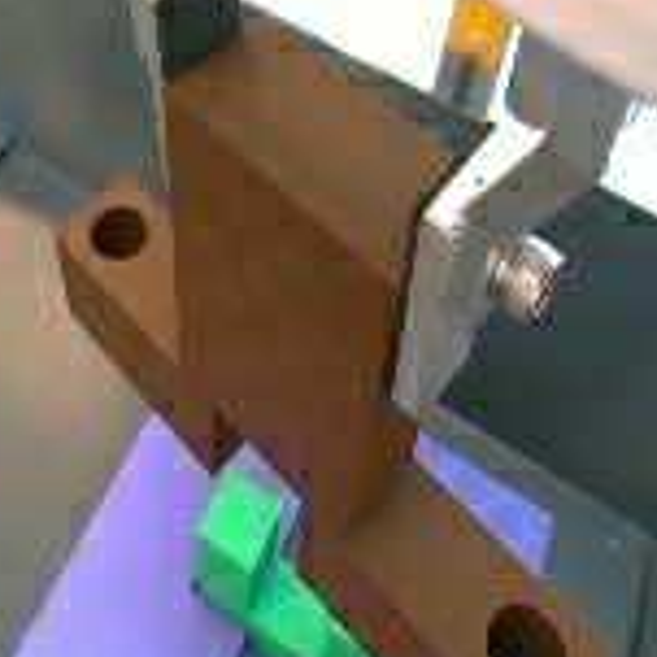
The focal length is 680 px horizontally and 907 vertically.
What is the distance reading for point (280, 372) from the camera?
0.16m

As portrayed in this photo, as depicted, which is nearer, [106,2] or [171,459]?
[171,459]

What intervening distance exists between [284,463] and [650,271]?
11.66 inches

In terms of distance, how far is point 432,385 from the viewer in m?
0.13

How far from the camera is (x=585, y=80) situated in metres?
0.10

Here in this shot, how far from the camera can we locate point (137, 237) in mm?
230

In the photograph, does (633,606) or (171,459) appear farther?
(633,606)

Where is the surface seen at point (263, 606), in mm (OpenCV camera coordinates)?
(-34, 107, 340)

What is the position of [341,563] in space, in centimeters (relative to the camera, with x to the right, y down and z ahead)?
(0.3, 4.6, 17.7)

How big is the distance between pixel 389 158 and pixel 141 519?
0.27 meters

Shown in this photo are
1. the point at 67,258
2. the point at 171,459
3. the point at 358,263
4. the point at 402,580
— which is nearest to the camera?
the point at 358,263

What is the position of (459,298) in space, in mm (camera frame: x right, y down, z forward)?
(21, -4, 115)

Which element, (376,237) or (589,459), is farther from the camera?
(589,459)

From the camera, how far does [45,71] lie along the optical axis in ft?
1.66

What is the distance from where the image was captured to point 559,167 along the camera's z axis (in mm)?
103

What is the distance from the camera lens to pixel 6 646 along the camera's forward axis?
368mm

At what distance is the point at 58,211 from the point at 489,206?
480 mm

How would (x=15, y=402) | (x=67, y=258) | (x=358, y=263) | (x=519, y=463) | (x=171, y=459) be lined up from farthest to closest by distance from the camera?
(x=519, y=463) → (x=15, y=402) → (x=171, y=459) → (x=67, y=258) → (x=358, y=263)

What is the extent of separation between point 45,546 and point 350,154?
34.2 cm

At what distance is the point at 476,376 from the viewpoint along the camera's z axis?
473 mm

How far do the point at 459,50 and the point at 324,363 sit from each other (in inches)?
13.61

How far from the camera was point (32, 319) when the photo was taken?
0.47m

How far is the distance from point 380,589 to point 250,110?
0.09 meters
